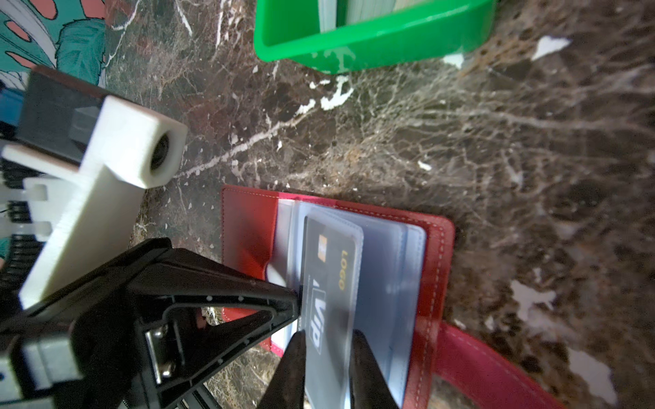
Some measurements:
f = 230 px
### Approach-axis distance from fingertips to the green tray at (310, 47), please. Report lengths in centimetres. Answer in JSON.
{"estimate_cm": 4.0}

